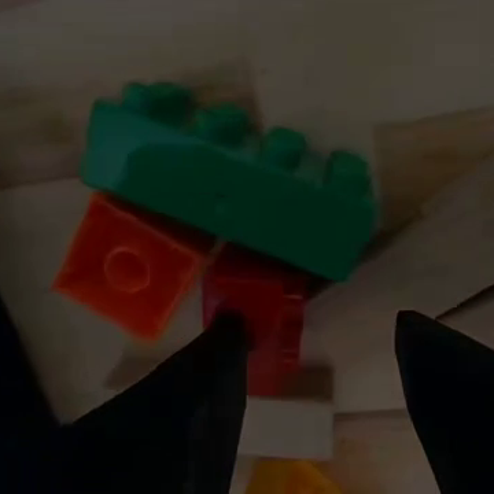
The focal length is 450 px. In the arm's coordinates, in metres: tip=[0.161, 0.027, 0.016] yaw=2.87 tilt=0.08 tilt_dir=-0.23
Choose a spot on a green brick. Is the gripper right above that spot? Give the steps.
Green brick: at (181, 159)
Spot straight below the gripper: (325, 302)
Gap right in the image ≈ -0.031 m
Gap up in the image ≈ 0.041 m
Image right, in the arm's axes = (cos(yaw), sin(yaw)) = (cos(2.87), sin(2.87)) = (-0.963, 0.268)
Image up, in the arm's axes = (-sin(yaw), cos(yaw)) = (-0.268, -0.963)
Move = gap right · image right + gap up · image up = -0.031 · (-0.963, 0.268) + 0.041 · (-0.268, -0.963) = (0.019, -0.048) m
New position = tip + move = (0.161, 0.027) + (0.019, -0.048) = (0.180, -0.021) m
Length of the move = √(0.019² + (-0.048)²) = 0.052 m
Lined up (within 0.02 m)? 0.052 ≥ 0.02, so no
